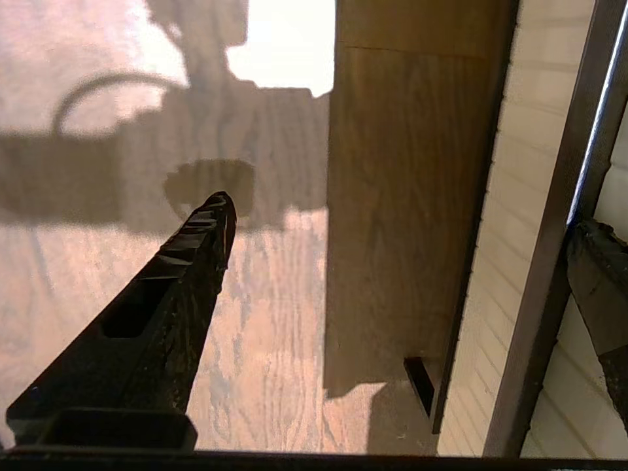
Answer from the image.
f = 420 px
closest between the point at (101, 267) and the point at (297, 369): point at (101, 267)
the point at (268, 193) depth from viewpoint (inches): 15
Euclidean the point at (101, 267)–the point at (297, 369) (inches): 9
